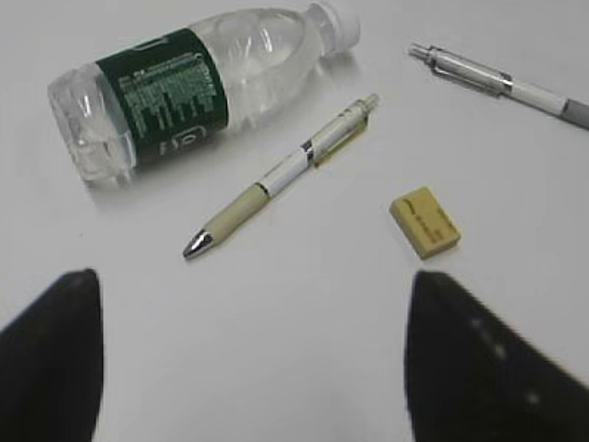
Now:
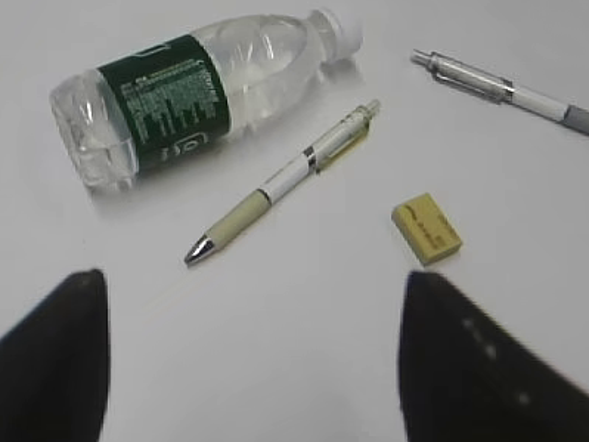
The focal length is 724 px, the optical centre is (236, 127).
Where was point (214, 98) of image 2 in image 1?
[212, 91]
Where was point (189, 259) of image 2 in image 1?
[187, 253]
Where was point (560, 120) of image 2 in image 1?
[558, 114]
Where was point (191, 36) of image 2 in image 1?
[189, 29]
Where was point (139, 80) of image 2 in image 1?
[137, 74]
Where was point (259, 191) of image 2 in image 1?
[257, 185]
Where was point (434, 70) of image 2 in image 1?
[433, 63]
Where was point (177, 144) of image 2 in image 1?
[175, 137]
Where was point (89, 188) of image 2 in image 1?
[87, 182]
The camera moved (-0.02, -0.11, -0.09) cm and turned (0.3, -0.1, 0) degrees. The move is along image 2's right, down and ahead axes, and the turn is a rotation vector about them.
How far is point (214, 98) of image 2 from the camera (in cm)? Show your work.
In image 1: (212, 91)
Lens distortion: small
With the camera's turn undone = (212, 91) rotated by (-0.3, 0.1, 0) degrees = (213, 95)
Shift in y = 95 - 98 = -3 px, too small to triangulate
Depth by eye ≈ 37.1 cm
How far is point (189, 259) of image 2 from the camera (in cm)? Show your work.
In image 1: (187, 253)
Lens distortion: small
With the camera's turn undone = (187, 253) rotated by (-0.3, 0.1, 0) degrees = (188, 257)
Shift in y = 257 - 259 = -2 px, too small to triangulate
Depth by eye ≈ 36.4 cm
